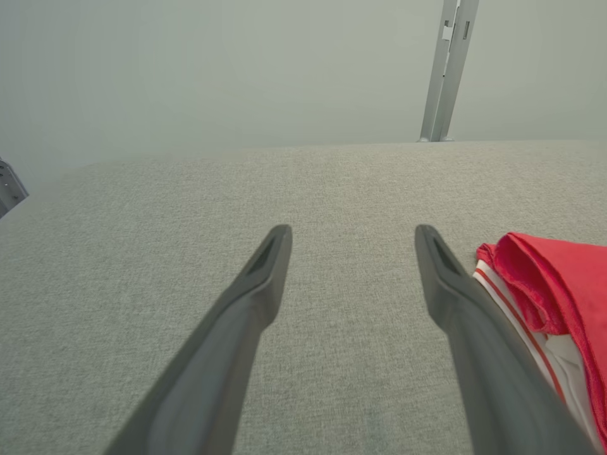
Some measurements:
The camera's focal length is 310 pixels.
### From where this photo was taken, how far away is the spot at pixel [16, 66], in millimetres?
I'd estimate 614 millimetres.

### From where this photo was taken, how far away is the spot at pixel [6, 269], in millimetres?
I'd estimate 268 millimetres.

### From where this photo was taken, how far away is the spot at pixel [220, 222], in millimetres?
I'd estimate 286 millimetres.

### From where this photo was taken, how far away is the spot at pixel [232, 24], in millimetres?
I'd estimate 587 millimetres.

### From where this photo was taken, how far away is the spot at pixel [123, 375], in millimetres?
I'd estimate 187 millimetres.

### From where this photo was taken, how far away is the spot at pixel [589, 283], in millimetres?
I'd estimate 167 millimetres.

